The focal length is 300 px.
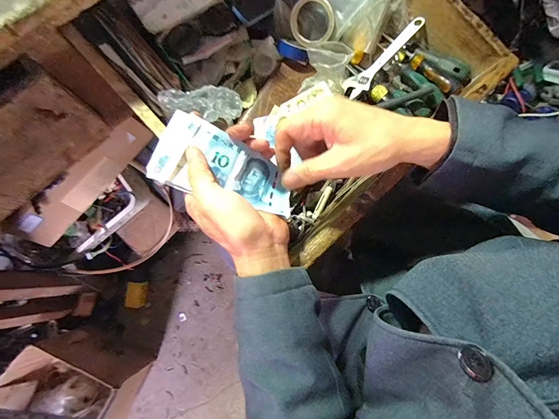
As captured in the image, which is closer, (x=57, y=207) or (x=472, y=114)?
(x=472, y=114)

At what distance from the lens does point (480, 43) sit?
39.1 cm

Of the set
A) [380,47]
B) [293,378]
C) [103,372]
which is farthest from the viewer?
[103,372]

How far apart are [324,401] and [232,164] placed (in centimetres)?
23.8

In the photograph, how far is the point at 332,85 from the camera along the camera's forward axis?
1.387 ft

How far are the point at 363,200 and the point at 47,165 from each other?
0.42 m

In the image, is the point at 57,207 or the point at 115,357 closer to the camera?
the point at 57,207

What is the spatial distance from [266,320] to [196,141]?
0.18 metres

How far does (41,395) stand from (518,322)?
1.09 meters

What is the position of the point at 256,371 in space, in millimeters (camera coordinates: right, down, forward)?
(-21, 147, 273)

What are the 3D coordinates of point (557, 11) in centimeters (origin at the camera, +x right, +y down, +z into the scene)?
(52.4, -37.3, 56.9)

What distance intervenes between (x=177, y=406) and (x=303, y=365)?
885mm

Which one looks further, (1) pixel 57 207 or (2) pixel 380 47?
(1) pixel 57 207

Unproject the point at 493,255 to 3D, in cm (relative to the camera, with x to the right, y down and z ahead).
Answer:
(16.3, 3.5, 23.0)

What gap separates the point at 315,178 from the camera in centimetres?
29.1

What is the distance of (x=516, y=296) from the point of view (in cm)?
19.7

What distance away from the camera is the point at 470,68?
421mm

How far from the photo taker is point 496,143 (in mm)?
274

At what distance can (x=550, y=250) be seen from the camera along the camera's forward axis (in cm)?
21.2

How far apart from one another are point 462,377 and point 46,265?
0.88m

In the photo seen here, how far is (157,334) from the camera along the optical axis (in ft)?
3.24

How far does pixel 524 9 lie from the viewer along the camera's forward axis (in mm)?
586

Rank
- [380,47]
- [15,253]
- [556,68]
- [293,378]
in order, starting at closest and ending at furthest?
[293,378], [380,47], [556,68], [15,253]
